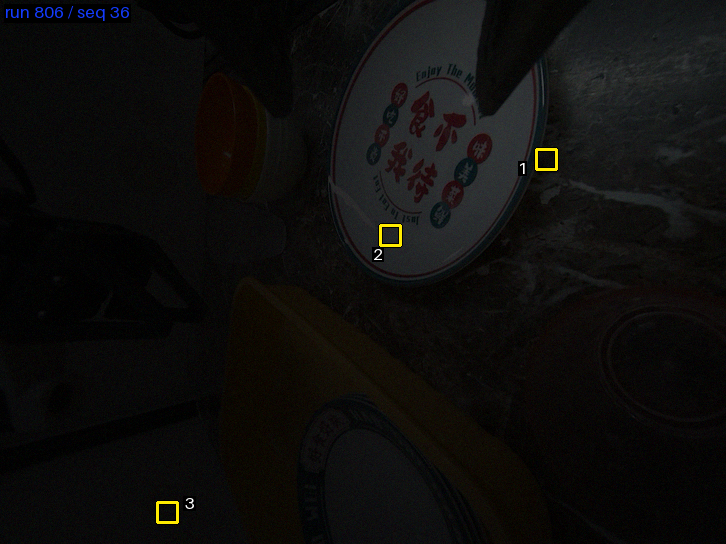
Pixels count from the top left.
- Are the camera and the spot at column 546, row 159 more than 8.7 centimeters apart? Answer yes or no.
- yes
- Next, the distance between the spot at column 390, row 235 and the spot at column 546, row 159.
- Looks like 12.4 centimeters.
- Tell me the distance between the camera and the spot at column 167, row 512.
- 58.3 centimeters from the camera.
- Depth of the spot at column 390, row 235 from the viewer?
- 25.7 centimeters.
